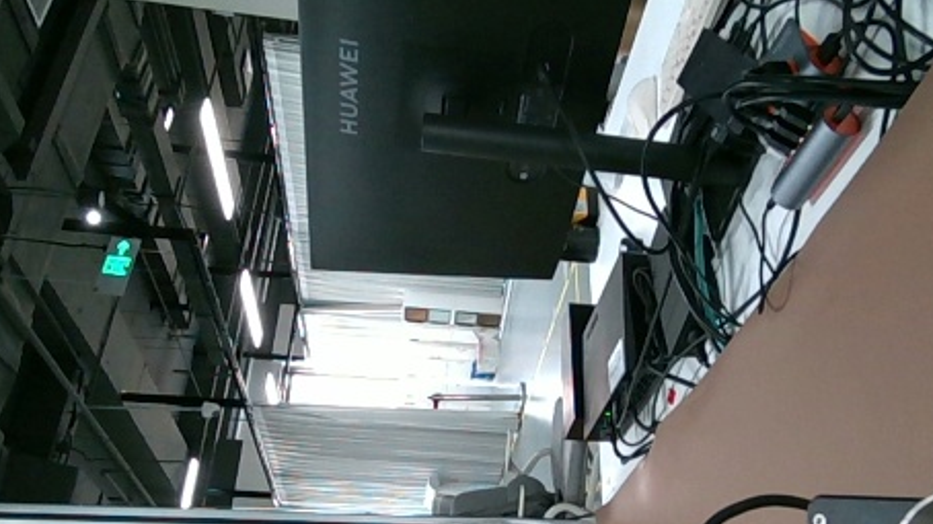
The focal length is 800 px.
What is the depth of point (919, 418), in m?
0.495
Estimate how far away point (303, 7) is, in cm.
74.8
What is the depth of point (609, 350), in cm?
111.1
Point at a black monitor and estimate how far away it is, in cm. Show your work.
Location: (465, 7)
Opposite edges: (305, 81), (609, 81)
Span in the image = 609 - 305 = 304 px
Actual span: about 31.1 cm
Distance = focal length * actual span / span in the image = 800 * 31.1 / 304 = 81.8 cm
